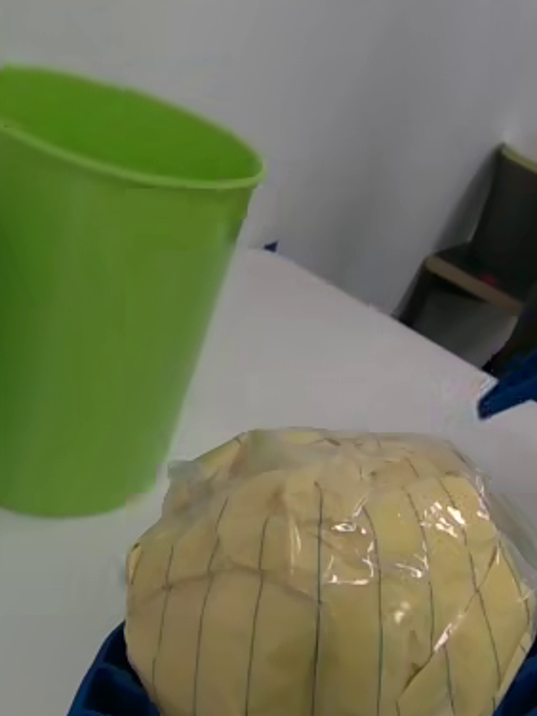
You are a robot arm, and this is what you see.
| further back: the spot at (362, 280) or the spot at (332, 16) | The spot at (362, 280). |
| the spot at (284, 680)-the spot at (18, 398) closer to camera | The spot at (284, 680). |
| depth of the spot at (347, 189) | 105.9 cm. |
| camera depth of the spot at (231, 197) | 38.7 cm. |
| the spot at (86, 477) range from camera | 45.3 cm. |
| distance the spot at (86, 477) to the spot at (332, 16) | 59.4 cm. |
